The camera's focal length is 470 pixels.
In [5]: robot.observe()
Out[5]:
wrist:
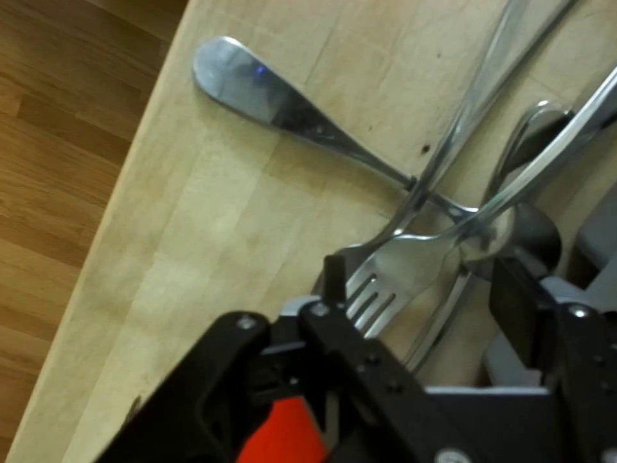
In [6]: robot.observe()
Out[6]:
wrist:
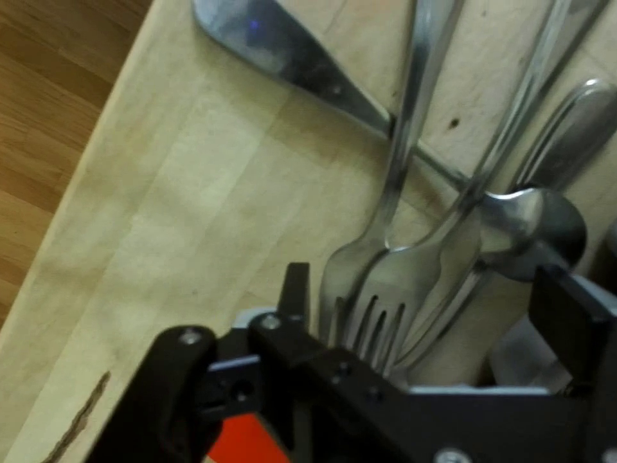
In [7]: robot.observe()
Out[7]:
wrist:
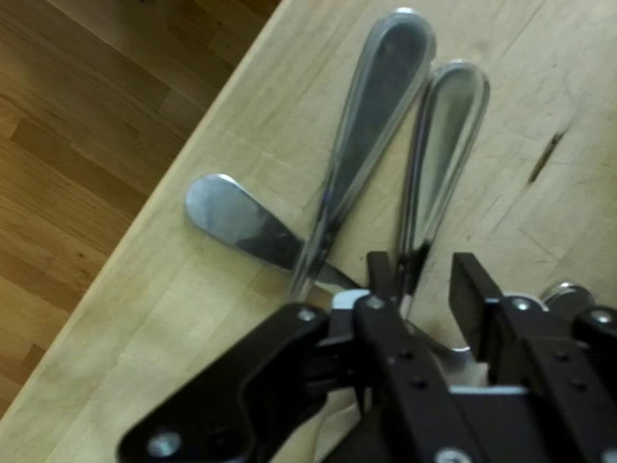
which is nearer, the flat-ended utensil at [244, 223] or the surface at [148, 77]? The flat-ended utensil at [244, 223] is closer to the camera.
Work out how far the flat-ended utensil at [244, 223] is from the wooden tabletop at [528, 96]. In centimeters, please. Looks like 10.7 centimetres.
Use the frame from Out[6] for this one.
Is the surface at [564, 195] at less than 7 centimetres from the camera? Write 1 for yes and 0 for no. 0
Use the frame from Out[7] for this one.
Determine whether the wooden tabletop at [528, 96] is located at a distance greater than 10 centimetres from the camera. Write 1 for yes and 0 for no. 1
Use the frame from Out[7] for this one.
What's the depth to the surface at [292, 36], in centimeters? Maybe 15.1 centimetres.
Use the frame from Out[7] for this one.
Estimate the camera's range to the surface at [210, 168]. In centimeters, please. The camera is 16.0 centimetres from the surface at [210, 168].
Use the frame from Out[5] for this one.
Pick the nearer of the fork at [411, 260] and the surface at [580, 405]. The surface at [580, 405] is nearer.
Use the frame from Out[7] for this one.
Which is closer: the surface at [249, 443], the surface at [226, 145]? The surface at [249, 443] sits closer.
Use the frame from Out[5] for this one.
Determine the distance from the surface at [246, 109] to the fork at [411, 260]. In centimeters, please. About 8.6 centimetres, straight-line.
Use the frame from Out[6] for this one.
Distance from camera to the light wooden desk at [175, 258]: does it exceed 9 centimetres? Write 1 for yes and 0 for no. 1
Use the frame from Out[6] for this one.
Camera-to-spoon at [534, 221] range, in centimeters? Maybe 16.5 centimetres.
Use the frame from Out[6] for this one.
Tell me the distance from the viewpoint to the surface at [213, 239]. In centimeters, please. 16.6 centimetres from the camera.
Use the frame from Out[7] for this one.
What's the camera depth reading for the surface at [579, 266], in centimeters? It's 17.8 centimetres away.
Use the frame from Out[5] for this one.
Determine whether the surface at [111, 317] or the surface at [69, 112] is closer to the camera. The surface at [111, 317].
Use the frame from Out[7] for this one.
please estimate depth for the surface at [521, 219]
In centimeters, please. Estimated at 17.2 centimetres.
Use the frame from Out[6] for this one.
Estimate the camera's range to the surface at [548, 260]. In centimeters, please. Somewhere near 17.1 centimetres.
